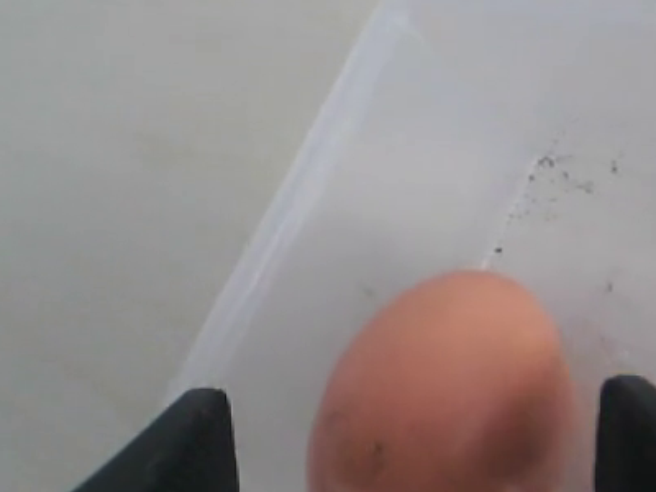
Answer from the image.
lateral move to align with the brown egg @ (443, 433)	0.2 inches right
